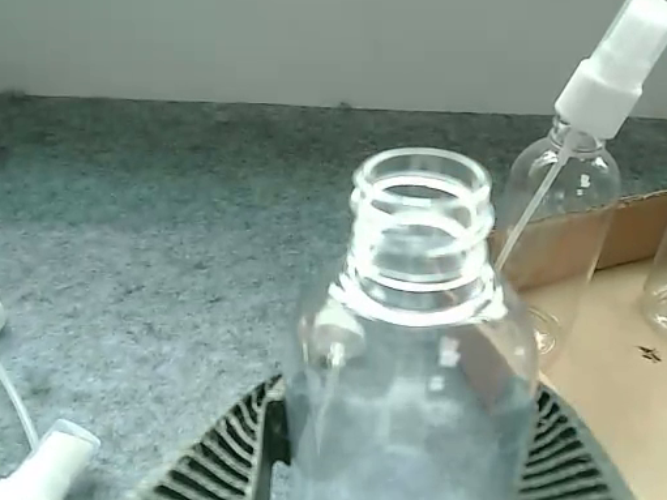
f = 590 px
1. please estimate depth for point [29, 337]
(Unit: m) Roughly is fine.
around 0.28m
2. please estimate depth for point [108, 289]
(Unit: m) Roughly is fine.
around 0.30m
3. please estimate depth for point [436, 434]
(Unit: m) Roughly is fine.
around 0.09m
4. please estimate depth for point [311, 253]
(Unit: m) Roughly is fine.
around 0.32m
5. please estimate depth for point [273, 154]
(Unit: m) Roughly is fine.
around 0.40m
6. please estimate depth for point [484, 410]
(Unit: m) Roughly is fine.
around 0.09m
